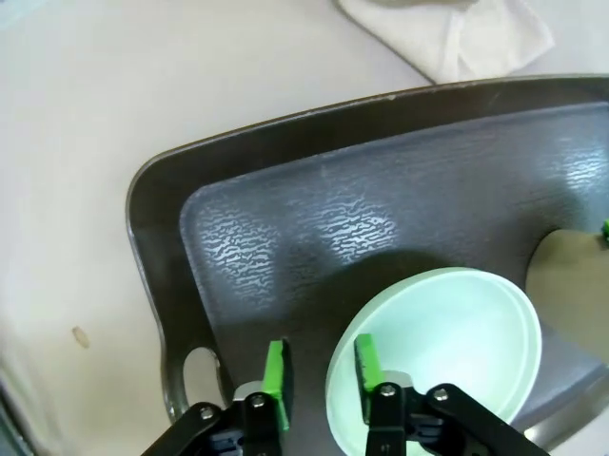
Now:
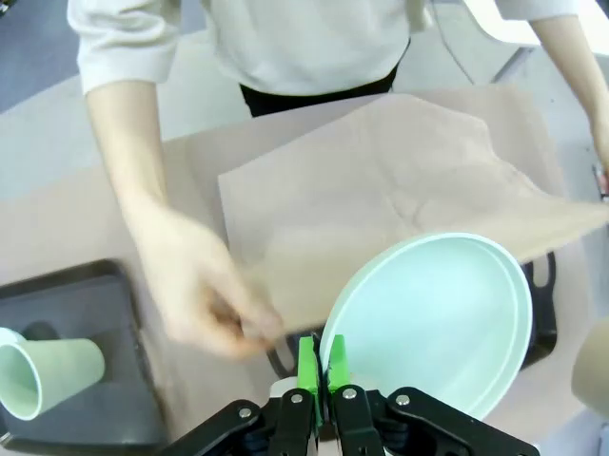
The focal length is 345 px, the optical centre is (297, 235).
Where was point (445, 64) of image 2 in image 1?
out of view
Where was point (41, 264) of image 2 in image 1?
out of view
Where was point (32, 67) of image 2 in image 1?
out of view
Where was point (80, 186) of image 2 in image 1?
out of view
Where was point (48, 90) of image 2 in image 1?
out of view
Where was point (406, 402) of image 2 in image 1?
on the gripper
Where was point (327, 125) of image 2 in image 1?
out of view
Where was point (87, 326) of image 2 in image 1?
out of view
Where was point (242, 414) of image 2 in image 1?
on the gripper
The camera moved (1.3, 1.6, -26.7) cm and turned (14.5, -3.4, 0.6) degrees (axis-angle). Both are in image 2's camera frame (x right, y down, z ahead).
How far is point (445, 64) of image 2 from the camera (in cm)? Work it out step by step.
Same point in image 1: out of view, so can't triangulate
Depth ≈ 144.4 cm
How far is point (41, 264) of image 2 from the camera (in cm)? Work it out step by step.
Same point in image 1: out of view, so can't triangulate
Depth ≈ 39.9 cm
